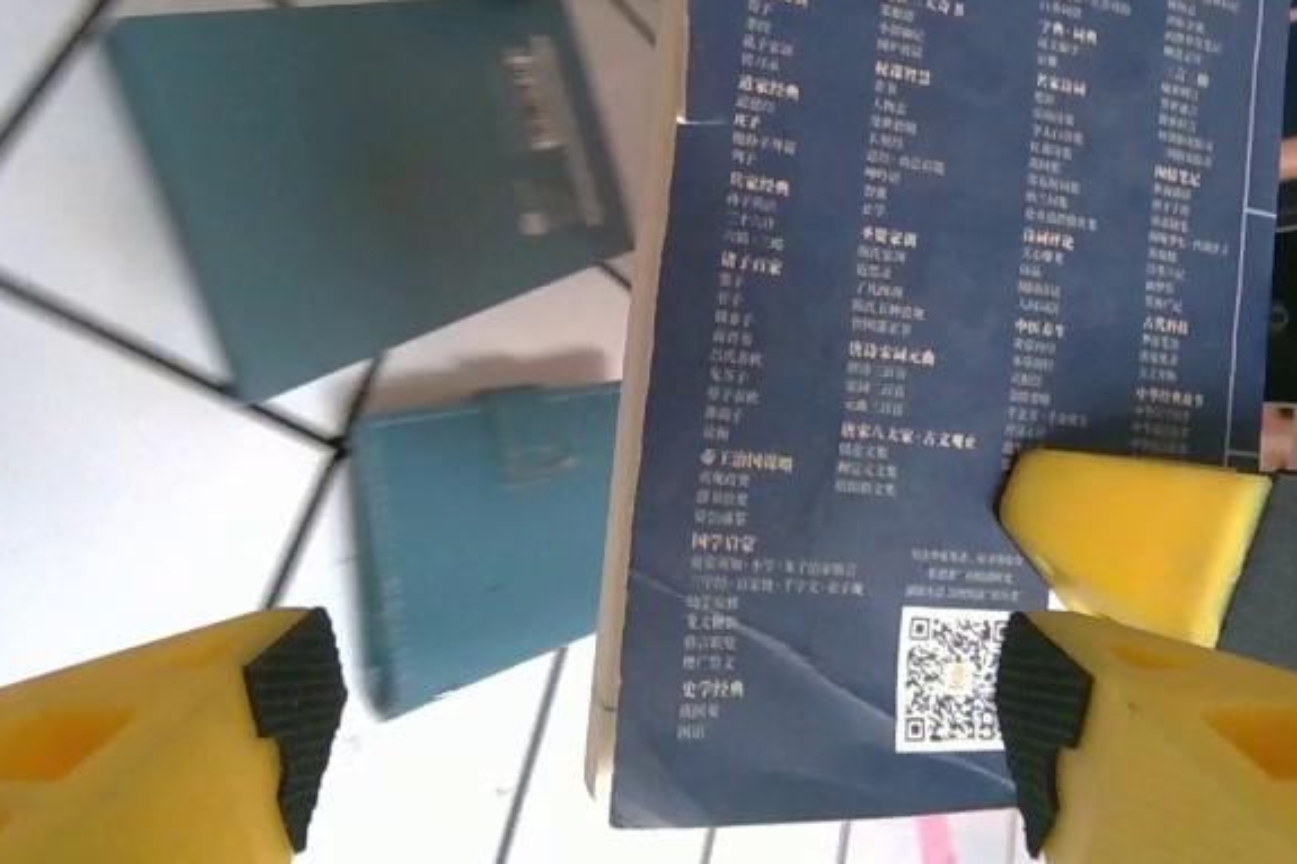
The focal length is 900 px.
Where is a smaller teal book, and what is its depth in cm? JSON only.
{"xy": [481, 501], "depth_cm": 25.0}
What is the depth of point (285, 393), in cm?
22.7
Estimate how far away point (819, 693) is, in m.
0.146
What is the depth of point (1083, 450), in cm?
16.3
